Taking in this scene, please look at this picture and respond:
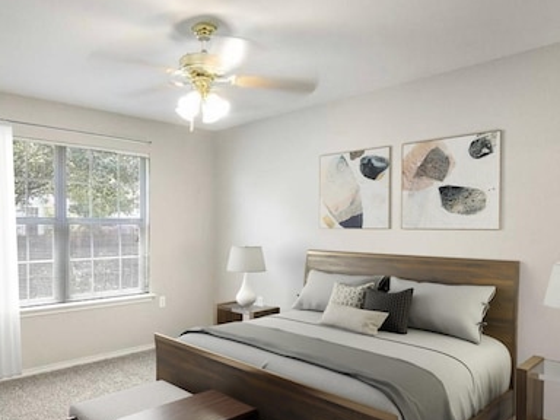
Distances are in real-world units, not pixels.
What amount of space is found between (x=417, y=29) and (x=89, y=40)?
1995 mm

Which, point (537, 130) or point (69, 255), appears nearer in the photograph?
point (537, 130)

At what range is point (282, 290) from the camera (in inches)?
188

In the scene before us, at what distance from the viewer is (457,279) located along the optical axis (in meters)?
3.61

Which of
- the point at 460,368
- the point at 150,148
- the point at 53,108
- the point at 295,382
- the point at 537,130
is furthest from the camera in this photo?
the point at 150,148

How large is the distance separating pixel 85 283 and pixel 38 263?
1.71 ft

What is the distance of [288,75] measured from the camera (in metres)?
3.59

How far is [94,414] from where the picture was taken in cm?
224

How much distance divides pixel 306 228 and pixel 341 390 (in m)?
2.43

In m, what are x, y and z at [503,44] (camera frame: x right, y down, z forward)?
(1.41, -1.05, 3.25)

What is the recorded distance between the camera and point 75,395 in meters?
3.32

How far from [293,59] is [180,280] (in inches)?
113

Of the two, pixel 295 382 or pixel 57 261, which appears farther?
pixel 57 261

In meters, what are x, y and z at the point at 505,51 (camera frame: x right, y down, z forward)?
(1.48, -1.05, 3.39)

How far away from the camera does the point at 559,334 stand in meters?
3.23

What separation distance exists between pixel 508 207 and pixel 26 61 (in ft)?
11.6

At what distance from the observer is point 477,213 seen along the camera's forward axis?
358cm

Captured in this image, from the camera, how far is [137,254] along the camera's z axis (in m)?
4.77

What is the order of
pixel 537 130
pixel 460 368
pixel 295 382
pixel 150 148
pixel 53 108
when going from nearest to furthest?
pixel 295 382, pixel 460 368, pixel 537 130, pixel 53 108, pixel 150 148

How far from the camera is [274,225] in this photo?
15.9ft

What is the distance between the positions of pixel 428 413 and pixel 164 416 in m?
1.27

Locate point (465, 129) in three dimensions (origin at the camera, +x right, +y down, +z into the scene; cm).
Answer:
(135, -59, 368)

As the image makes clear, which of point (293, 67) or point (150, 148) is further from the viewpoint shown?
point (150, 148)
